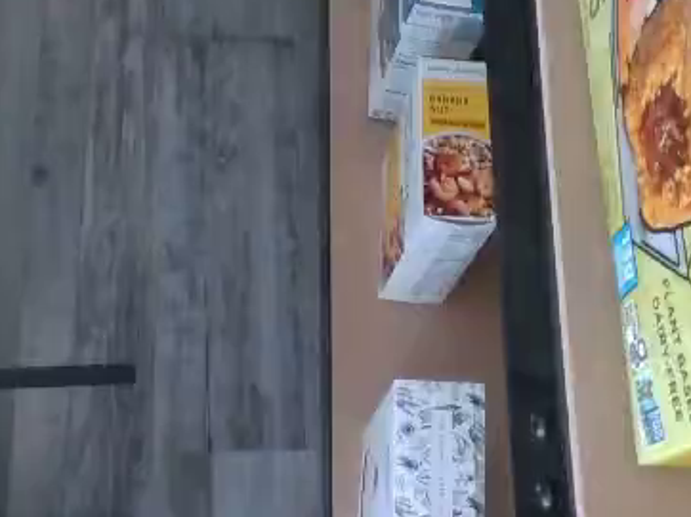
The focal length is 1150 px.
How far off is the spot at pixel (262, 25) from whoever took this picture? Roughly 115.4 centimeters.
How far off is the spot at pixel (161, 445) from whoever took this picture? Roughly 100.8 centimeters.
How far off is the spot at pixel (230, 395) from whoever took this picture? Roughly 102.6 centimeters.
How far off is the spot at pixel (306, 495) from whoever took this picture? Roughly 100.4 centimeters.
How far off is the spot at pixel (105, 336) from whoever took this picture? Roughly 102.9 centimeters.
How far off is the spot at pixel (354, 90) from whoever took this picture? Roughly 105.0 centimeters.
